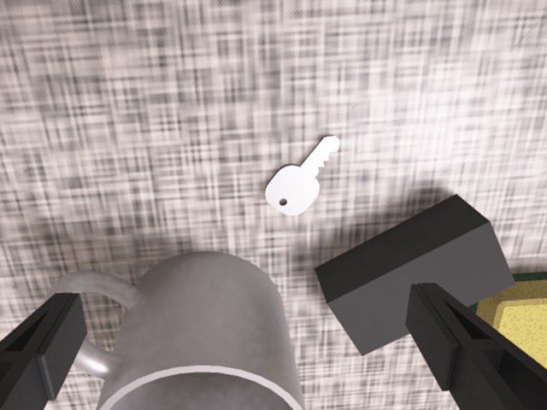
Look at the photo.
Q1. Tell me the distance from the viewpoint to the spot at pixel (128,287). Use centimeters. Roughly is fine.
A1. 20

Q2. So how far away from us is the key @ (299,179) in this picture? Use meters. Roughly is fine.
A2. 0.20

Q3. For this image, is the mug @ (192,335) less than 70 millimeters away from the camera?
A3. no

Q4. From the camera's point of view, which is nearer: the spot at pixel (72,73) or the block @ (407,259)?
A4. spot at pixel (72,73)

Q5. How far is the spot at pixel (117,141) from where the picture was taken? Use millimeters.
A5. 189

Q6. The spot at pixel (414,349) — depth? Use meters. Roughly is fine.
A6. 0.26

